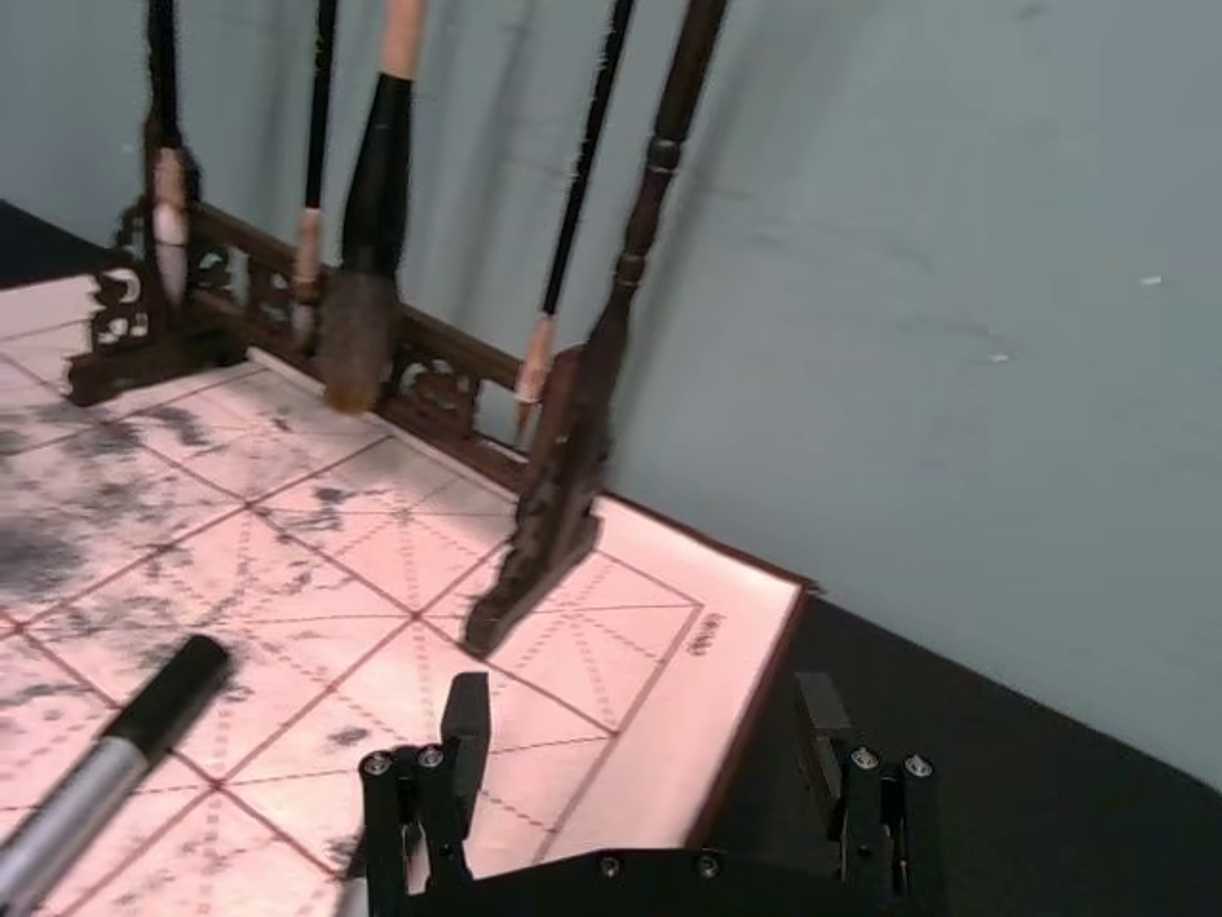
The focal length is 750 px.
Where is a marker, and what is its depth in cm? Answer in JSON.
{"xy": [105, 767], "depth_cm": 22.5}
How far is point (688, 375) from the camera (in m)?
0.421
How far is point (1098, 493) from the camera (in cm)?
36.7
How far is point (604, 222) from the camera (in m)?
0.402
